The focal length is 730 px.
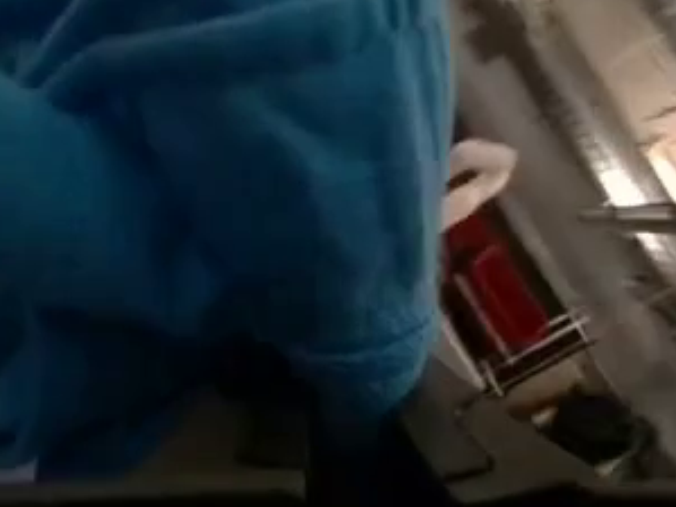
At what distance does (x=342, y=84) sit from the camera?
0.247 ft

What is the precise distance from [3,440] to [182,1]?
0.059 m

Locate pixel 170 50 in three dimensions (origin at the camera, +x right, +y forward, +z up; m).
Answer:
(-0.017, 0.072, 0.021)

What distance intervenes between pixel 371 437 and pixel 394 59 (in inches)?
1.59

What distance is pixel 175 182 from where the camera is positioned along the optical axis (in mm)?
79

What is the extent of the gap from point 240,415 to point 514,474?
0.026 meters

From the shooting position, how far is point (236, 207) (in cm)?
7.9

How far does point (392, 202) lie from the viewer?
0.079 metres

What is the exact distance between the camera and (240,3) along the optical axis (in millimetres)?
77

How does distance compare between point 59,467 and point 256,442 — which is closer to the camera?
point 256,442

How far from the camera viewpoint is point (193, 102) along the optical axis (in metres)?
0.075

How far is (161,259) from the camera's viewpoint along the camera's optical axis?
8.1 cm

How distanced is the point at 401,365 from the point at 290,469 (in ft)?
0.076

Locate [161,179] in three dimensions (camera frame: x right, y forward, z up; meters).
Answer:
(-0.020, 0.079, 0.008)

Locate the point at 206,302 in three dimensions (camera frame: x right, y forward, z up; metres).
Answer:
(-0.015, 0.084, -0.006)

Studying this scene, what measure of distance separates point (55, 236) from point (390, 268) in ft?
0.118

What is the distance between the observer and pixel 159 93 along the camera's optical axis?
7.5 cm

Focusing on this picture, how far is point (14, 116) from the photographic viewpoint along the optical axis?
0.234 ft
